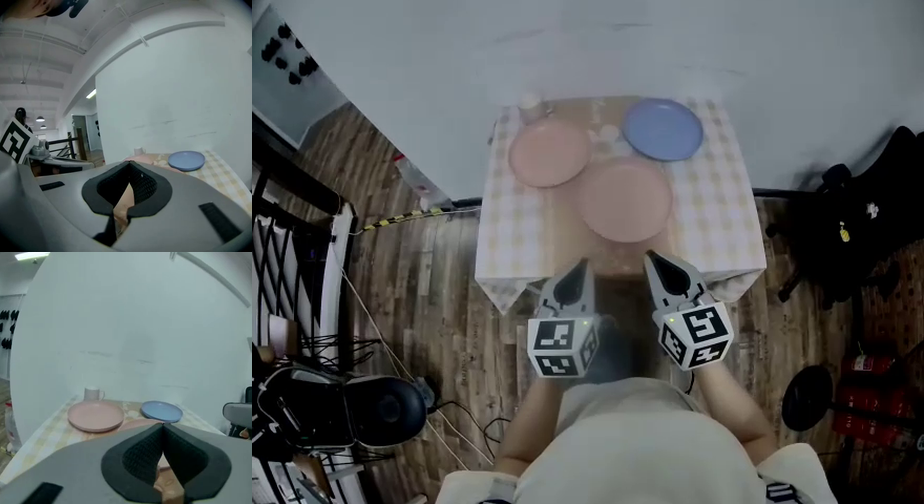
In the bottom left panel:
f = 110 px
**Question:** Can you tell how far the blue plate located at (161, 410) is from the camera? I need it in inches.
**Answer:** Roughly 24.8 in.

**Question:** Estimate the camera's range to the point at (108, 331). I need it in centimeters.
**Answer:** Roughly 66.5 cm.

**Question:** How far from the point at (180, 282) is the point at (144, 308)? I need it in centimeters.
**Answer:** Roughly 42.9 cm.

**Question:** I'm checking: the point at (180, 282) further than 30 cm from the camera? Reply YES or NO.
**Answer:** YES.

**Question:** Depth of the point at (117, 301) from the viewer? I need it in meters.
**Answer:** Roughly 0.629 m.

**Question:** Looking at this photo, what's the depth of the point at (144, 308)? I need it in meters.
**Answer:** Roughly 0.643 m.

